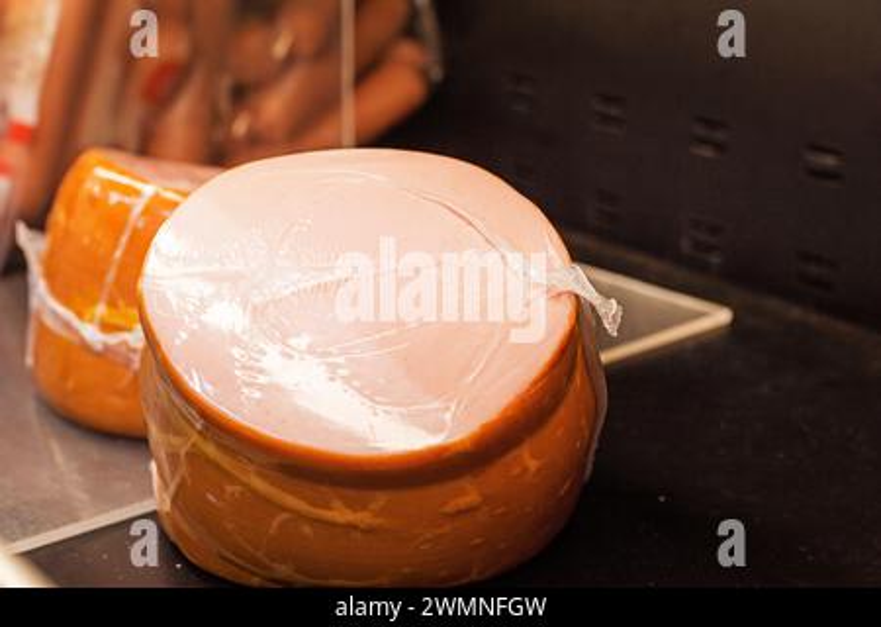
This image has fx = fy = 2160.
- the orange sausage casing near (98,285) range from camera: 677 millimetres.
